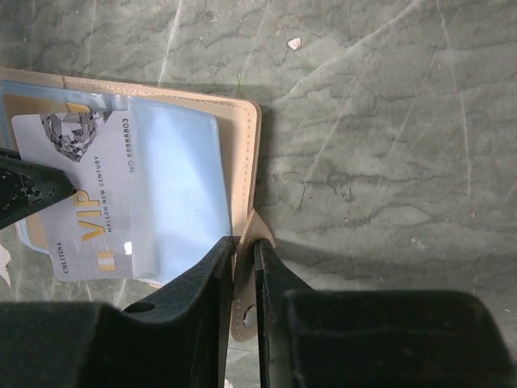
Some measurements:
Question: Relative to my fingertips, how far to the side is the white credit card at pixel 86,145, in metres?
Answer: left by 0.075

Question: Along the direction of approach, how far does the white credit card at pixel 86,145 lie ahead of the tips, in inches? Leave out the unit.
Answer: 1.4

